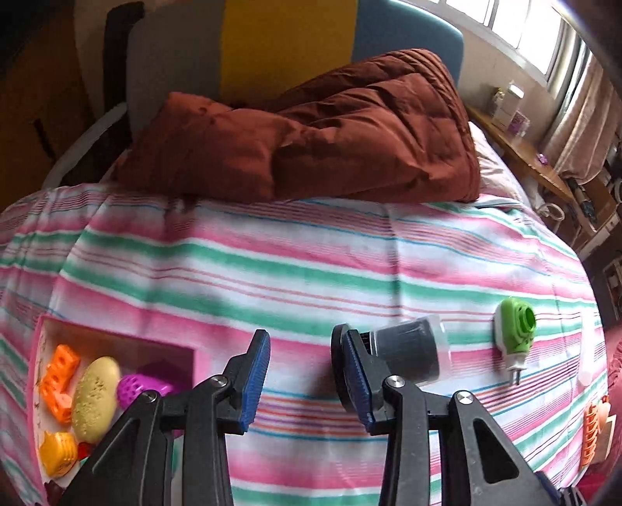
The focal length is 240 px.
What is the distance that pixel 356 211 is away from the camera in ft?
0.789

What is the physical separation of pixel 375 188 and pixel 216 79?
0.652 m

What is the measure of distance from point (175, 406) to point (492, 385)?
256mm

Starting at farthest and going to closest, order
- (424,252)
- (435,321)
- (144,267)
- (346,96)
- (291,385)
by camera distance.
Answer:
(346,96)
(424,252)
(144,267)
(291,385)
(435,321)

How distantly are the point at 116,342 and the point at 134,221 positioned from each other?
0.142 metres

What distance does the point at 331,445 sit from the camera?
13.2 centimetres

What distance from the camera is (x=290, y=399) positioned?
0.147 metres

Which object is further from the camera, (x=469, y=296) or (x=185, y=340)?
(x=469, y=296)

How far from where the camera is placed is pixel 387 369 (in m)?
0.085

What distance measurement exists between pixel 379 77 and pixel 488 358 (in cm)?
43.6

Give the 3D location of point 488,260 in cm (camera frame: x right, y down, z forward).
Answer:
(22.5, -1.3, 23.2)

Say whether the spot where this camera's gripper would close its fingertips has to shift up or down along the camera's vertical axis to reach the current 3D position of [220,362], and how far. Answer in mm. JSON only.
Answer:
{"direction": "down", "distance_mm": 29}

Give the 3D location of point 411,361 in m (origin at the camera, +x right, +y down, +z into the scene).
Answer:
(0.059, 0.050, 0.118)

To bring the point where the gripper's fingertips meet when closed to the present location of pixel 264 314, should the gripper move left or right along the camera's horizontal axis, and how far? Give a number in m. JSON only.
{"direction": "left", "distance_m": 0.031}

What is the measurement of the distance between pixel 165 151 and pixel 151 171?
35mm

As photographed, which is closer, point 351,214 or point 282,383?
point 282,383

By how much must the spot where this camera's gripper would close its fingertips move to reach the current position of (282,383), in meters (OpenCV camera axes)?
(-0.016, 0.042, 0.021)

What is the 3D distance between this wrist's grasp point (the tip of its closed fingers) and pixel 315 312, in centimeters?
5.2

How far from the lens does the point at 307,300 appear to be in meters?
0.186

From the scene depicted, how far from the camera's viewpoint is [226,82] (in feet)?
1.697

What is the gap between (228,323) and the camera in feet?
0.544

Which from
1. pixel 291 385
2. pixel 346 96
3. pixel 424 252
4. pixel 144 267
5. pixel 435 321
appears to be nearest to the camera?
pixel 435 321

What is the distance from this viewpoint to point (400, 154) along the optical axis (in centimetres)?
21.6

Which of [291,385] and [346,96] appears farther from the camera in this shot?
[346,96]

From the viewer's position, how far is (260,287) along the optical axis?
0.186 meters

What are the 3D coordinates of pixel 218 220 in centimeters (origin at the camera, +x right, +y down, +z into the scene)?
(-8.1, -4.8, 21.0)

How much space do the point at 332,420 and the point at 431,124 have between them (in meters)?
0.361
